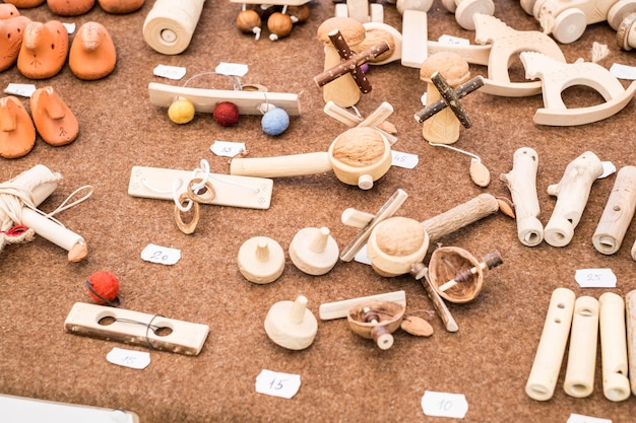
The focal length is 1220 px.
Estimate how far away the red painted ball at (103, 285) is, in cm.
75.4
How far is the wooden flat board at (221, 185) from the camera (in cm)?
82.6
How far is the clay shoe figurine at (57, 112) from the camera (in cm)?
86.9
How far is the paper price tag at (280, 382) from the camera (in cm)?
72.5
